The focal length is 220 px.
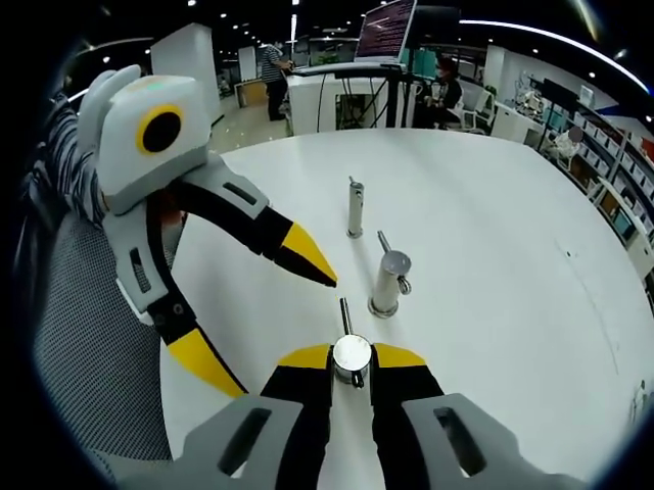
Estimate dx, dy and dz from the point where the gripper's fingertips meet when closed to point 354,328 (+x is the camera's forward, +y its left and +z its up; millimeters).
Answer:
(45, -7, -3)

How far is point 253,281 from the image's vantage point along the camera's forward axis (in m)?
0.200

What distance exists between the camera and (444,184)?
0.315m

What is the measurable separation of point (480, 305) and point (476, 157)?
40.2 centimetres

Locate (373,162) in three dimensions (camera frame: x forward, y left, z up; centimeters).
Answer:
(35.4, -5.7, 15.2)

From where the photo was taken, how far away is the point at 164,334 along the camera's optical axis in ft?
0.237

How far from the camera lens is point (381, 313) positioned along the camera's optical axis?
0.575 ft

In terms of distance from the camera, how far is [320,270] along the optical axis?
0.450 feet

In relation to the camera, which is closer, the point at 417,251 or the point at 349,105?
the point at 417,251

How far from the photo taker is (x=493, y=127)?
2189mm

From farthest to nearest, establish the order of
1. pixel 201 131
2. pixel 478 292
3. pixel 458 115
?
pixel 458 115
pixel 478 292
pixel 201 131

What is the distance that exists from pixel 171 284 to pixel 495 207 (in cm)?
39.9

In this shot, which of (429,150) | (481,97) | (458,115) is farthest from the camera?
(481,97)

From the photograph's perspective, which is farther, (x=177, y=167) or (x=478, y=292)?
(x=478, y=292)

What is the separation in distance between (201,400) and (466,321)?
0.246 m

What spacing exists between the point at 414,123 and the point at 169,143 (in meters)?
2.307

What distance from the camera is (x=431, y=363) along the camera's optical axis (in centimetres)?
14.7

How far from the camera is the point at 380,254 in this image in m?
0.221

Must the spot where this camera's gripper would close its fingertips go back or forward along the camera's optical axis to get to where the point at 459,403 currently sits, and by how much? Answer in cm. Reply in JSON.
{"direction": "back", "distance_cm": 7.8}

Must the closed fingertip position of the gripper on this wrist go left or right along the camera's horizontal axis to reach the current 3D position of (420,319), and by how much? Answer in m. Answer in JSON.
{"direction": "right", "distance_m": 0.066}

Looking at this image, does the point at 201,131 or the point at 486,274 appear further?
the point at 486,274

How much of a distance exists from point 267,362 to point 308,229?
15.1cm

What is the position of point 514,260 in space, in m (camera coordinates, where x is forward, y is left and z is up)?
(0.211, -0.223, -0.014)

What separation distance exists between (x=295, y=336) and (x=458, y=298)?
154 millimetres

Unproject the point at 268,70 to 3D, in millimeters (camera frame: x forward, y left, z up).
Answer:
(2282, 1093, 2701)

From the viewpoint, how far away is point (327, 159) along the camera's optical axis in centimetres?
36.1

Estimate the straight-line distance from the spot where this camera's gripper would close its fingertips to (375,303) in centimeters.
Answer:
5.6
